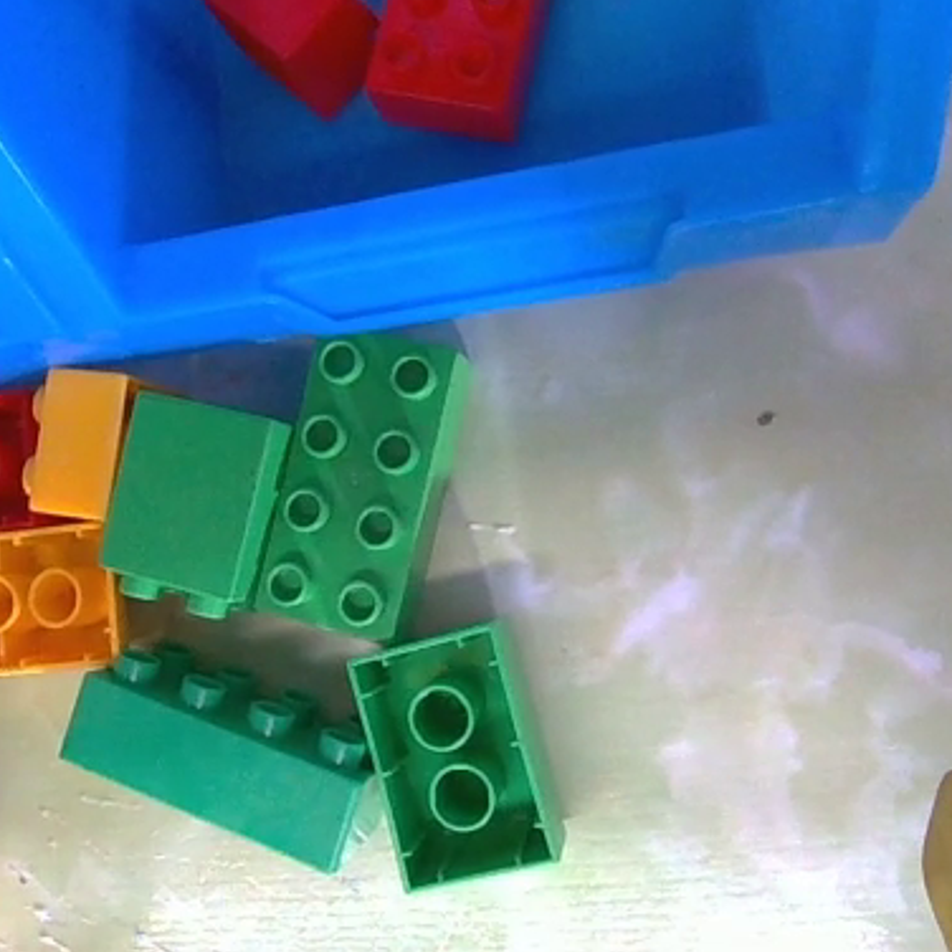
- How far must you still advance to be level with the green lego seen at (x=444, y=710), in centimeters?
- Around 9.4 cm forward.
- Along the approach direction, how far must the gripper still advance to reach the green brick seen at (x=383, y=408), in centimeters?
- 12.4 cm forward.
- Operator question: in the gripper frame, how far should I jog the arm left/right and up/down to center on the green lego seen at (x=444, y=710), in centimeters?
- Move the gripper 0.4 cm right and 6.3 cm down.
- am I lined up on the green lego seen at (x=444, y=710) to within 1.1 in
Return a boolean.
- false
